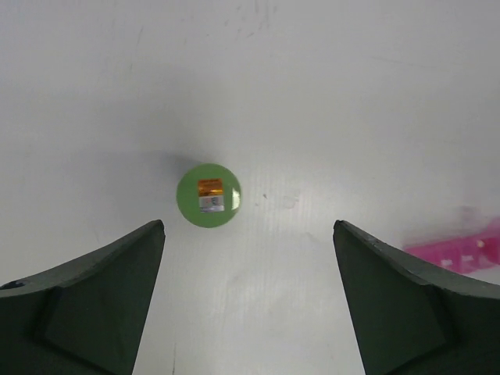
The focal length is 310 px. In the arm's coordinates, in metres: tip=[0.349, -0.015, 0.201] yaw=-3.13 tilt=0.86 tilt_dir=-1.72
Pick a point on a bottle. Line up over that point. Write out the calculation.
Bottle: pixel (208, 195)
Spot straight below the gripper: (229, 210)
Error right in the image ~ -0.016 m
Error up in the image ~ 0.012 m
Image right, in the arm's axes = (cos(yaw), sin(yaw)) = (cos(-3.13), sin(-3.13)) = (-1.000, -0.012)
Image up, in the arm's axes = (-sin(yaw), cos(yaw)) = (0.012, -1.000)
Move = error right * image right + error up * image up = -0.016 * (-1.000, -0.012) + 0.012 * (0.012, -1.000) = (0.016, -0.012) m
Target = tip + move = (0.349, -0.015) + (0.016, -0.012) = (0.365, -0.027) m
Length of the move = sqrt(0.016**2 + (-0.012)**2) = 0.02000 m
Lined up before the move (within 0.02 m)? 0.02000 >= 0.02, so no
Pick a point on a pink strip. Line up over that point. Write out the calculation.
Pink strip: pixel (465, 251)
Spot straight below the gripper: (229, 210)
Error right in the image ~ 0.293 m
Error up in the image ~ -0.064 m
Image right, in the arm's axes = (cos(yaw), sin(yaw)) = (cos(-3.13), sin(-3.13)) = (-1.000, -0.012)
Image up, in the arm's axes = (-sin(yaw), cos(yaw)) = (0.012, -1.000)
Move = error right * image right + error up * image up = 0.293 * (-1.000, -0.012) + (-0.064) * (0.012, -1.000) = (-0.294, 0.060) m
Target = tip + move = (0.349, -0.015) + (-0.294, 0.060) = (0.055, 0.045) m
Length of the move = sqrt((-0.294)**2 + 0.060**2) = 0.300 m
Lined up before the move (within 0.02 m)? 0.300 >= 0.02, so no
